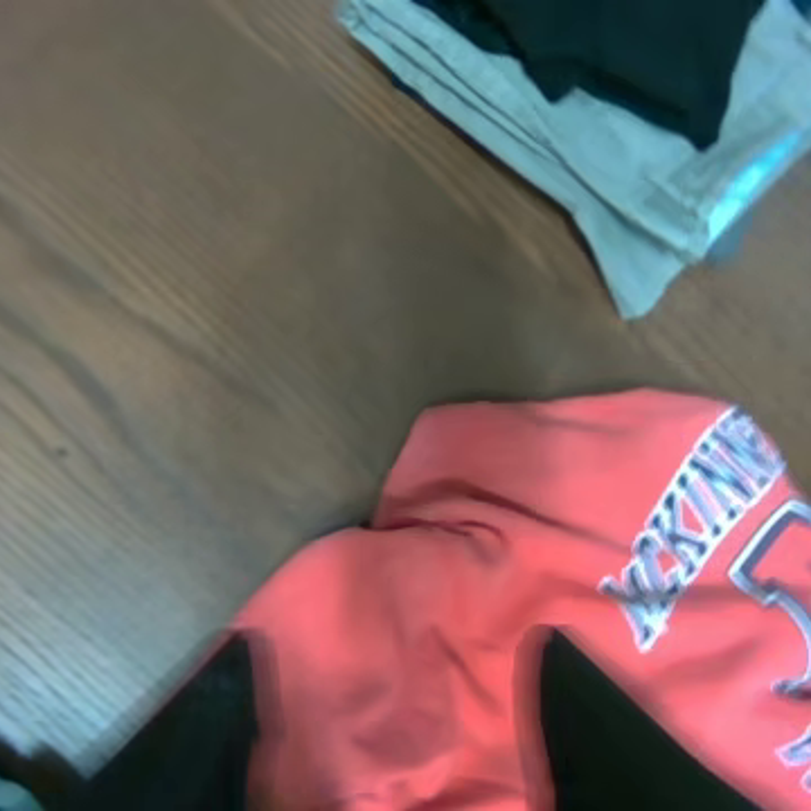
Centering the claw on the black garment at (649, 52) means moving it 14.5 cm to the right and 7.1 cm up.
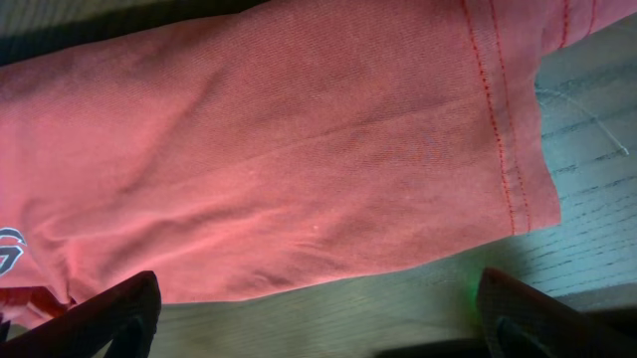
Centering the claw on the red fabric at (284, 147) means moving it 1.4 cm to the left and 2.5 cm up.
